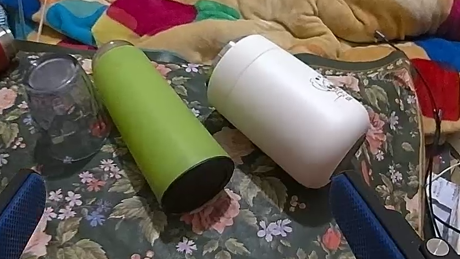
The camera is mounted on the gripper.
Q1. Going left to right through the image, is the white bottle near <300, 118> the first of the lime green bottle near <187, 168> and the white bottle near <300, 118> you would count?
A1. No

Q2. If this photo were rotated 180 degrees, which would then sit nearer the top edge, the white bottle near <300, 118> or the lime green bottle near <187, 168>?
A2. The lime green bottle

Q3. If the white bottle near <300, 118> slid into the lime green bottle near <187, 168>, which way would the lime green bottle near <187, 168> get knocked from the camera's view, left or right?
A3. Left

